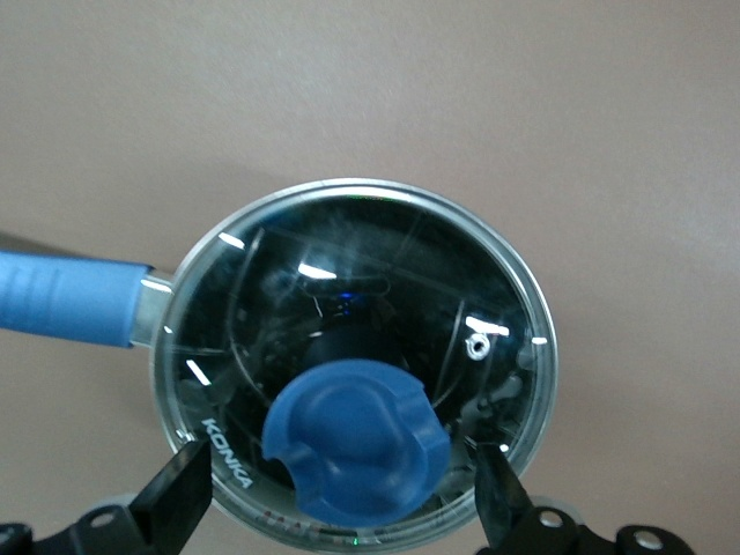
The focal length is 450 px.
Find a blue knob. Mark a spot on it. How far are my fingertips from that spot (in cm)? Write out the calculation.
Where the fingertips would meet: at (345, 451), depth ≈ 16.4 cm
Blue knob: at (355, 439), depth ≈ 14.7 cm
Forward = object depth - fingertip depth = 14.7 - 16.4 = -1.7 cm
Right of the fingertips ≈ 0.4 cm
Down from the fingertips ≈ -1.1 cm
Distance = sqrt(forward^2 + right^2 + down^2) = sqrt((-1.7)^2 + 0.4^2 + (-1.1)^2) = 2.1 cm
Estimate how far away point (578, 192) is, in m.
0.264
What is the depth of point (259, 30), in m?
0.237
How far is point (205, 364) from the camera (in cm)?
18.9
